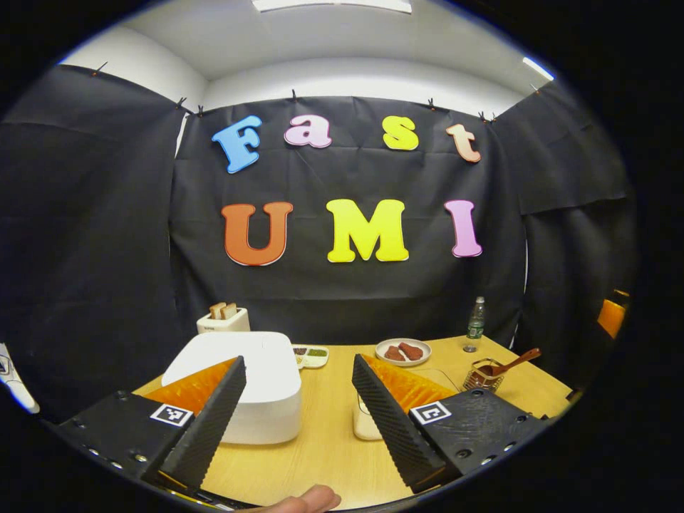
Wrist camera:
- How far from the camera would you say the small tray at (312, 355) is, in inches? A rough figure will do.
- Its depth is about 28 in.
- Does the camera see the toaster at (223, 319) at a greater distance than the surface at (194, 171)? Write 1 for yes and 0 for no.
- 0
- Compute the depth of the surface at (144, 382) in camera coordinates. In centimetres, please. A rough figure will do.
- Close to 53 cm.
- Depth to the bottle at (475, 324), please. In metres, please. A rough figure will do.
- Maybe 0.68 m.
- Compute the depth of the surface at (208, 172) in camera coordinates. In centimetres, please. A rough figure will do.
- Roughly 88 cm from the viewpoint.
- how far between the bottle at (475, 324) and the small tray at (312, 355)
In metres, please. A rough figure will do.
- ~0.59 m
